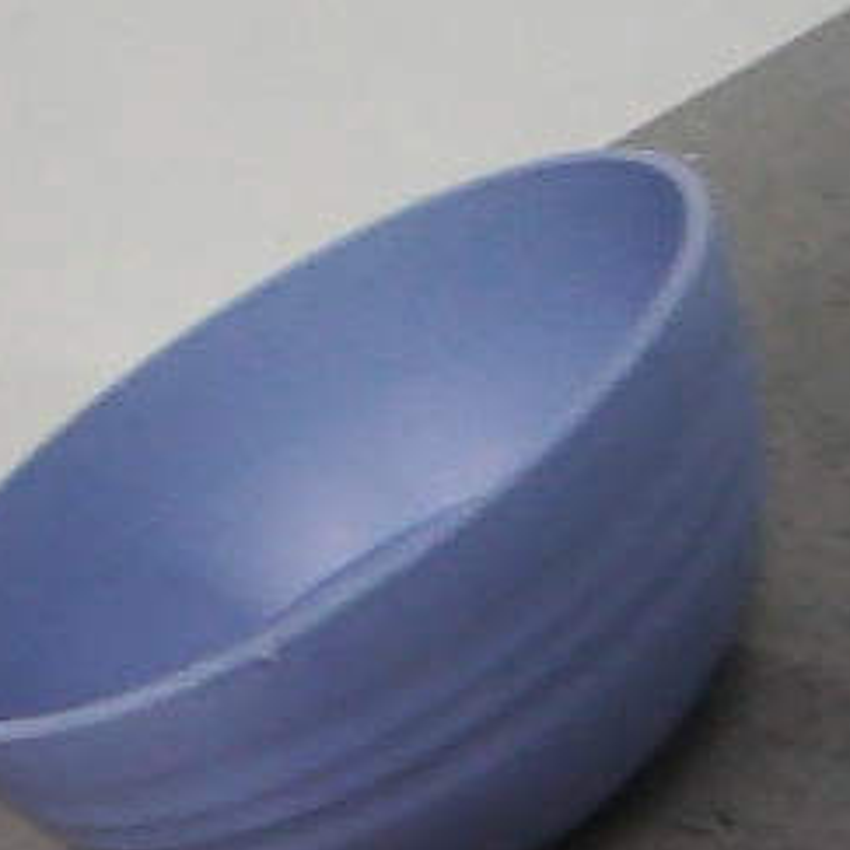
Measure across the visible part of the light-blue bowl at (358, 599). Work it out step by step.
True size ≈ 12.2 cm
Edge pixels: (7, 803), (748, 358)
Size in the image = √((748 - 7)² + (803 - 358)²) = 864 px
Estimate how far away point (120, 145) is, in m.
0.552
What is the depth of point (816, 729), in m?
0.259
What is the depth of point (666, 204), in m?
0.261
